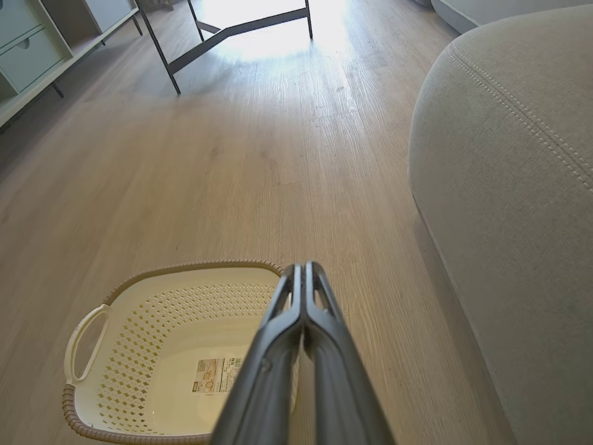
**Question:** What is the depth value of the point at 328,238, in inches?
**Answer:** 25.4in

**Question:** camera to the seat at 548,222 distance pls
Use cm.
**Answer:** 22.0cm

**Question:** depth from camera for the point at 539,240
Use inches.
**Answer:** 9.0in

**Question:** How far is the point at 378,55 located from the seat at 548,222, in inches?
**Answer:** 46.4in

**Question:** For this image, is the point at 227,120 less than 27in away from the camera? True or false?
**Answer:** false

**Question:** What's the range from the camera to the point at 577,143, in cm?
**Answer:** 21.1cm

